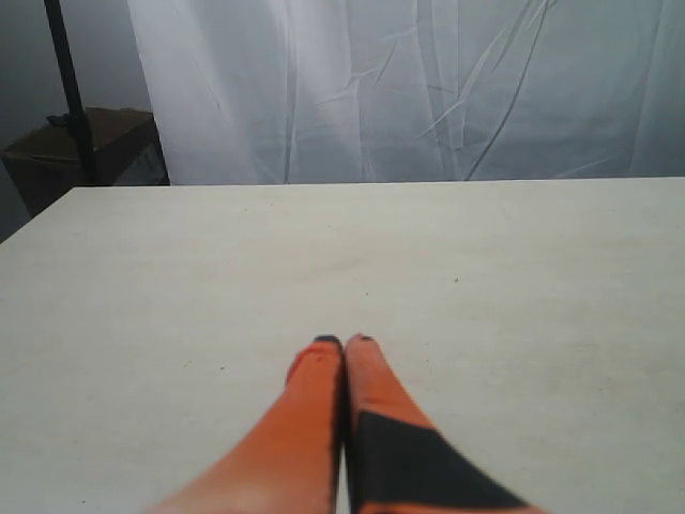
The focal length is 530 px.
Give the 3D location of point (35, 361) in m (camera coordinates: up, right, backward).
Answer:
(-0.098, -0.235, -0.409)

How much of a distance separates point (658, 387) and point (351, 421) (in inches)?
13.89

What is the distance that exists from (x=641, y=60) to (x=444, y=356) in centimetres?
57.9

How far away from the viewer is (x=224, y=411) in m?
0.358

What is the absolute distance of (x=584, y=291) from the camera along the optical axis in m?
0.465

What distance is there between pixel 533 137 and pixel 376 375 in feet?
2.559

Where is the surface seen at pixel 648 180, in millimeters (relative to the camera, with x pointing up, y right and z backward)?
(67, 388, -675)

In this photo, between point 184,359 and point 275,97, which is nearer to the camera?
point 184,359

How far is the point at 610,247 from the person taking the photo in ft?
1.739

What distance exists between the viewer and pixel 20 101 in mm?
893

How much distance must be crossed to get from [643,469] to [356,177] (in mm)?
598

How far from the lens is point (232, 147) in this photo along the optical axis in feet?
2.656

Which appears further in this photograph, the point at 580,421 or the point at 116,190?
the point at 116,190

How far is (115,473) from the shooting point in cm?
31.9

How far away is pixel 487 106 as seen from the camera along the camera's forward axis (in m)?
0.784

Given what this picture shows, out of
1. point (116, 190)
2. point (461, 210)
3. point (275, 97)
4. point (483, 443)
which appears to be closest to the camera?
point (483, 443)

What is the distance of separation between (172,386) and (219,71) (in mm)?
511

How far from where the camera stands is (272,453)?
0.072 m

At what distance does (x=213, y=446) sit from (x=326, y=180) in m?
0.555

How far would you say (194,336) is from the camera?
0.428 meters

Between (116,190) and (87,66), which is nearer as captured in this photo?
(116,190)

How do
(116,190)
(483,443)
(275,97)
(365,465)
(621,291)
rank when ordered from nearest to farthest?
(365,465)
(483,443)
(621,291)
(116,190)
(275,97)

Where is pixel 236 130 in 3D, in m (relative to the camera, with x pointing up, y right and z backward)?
(0.156, -0.160, -0.798)
